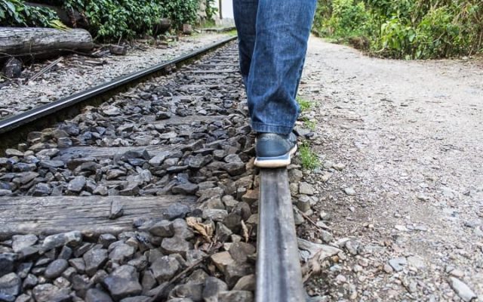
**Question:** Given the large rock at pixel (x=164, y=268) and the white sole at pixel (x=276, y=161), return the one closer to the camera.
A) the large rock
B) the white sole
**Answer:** A

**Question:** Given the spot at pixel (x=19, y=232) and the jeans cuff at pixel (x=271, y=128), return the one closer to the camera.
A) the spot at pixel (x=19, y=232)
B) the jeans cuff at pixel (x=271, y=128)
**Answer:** A

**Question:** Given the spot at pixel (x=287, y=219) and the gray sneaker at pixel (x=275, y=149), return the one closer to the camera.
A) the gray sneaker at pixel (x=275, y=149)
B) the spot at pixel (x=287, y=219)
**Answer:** B

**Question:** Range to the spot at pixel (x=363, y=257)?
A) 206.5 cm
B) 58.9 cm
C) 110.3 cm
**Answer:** C

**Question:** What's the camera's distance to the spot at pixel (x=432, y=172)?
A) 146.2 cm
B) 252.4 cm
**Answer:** A

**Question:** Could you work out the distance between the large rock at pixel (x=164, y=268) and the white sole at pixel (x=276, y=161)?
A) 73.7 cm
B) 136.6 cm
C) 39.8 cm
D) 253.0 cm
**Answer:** C

